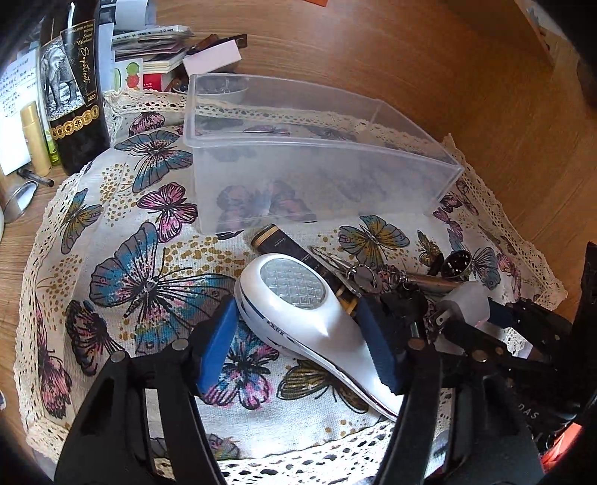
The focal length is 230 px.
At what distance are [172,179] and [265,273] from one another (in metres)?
0.127

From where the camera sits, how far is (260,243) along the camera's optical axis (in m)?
0.146

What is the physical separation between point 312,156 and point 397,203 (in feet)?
0.399

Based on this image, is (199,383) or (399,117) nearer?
(199,383)

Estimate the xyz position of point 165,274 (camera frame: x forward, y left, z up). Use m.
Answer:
(0.122, 0.081, -0.020)

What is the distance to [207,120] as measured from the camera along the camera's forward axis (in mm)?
235

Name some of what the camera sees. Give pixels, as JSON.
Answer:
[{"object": "dark wine bottle", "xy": [75, 86]}, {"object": "wooden table", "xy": [428, 56]}, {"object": "clear plastic bin", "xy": [309, 157]}]

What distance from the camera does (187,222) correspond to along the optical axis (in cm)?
15.0

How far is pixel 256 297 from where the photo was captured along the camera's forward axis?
100 millimetres

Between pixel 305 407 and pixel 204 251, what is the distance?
11.2cm

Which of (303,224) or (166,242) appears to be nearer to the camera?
(166,242)

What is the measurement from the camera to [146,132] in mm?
188

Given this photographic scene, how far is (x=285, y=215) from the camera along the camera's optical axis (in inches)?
6.49

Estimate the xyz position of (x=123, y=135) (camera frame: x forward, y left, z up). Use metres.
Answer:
(0.189, 0.206, 0.123)

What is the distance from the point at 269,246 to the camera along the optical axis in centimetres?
14.6

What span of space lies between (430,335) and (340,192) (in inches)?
4.99

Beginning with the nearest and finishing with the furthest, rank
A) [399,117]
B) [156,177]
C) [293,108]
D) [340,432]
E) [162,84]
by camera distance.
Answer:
1. [340,432]
2. [156,177]
3. [162,84]
4. [399,117]
5. [293,108]

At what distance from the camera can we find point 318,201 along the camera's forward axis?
16.2cm
